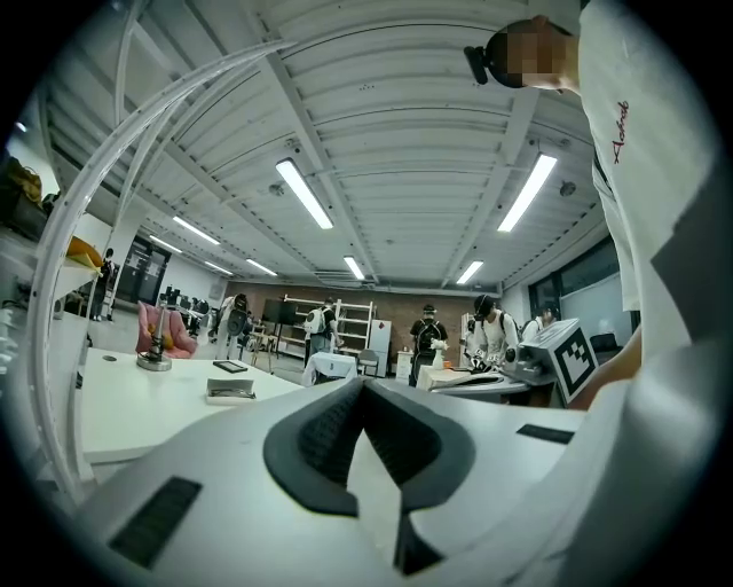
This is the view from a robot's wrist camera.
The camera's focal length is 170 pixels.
Q1. the depth at pixel [288, 317] (feet)? Round it. Tell me briefly.
A1. Around 15 feet.

Q2. Hey, which is nearer the camera, pixel [514, 302] or pixel [435, 231]? Tell me briefly.
A2. That would be pixel [435, 231].

Q3. how far between pixel [514, 302] and pixel [288, 317]
Answer in feet. Round it. Tell me briefly.
A3. 20 feet or so.

